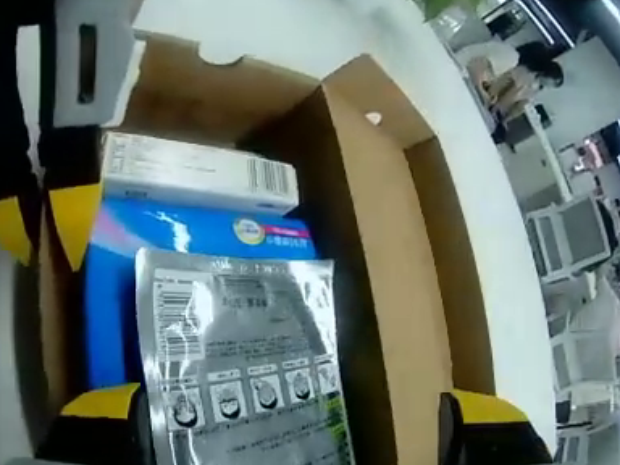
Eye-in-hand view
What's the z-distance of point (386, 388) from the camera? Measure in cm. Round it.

The distance from the camera to point (386, 388) is 17 centimeters.

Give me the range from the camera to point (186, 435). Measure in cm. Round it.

Relative to the camera, point (186, 435) sits at a depth of 12 centimeters.

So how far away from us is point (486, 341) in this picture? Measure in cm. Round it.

The z-distance from the camera to point (486, 341) is 27 centimeters.

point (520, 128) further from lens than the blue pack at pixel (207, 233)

yep

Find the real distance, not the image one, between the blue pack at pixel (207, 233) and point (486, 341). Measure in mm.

Measured point to point, the blue pack at pixel (207, 233) and point (486, 341) are 256 millimeters apart.

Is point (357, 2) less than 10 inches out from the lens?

nope

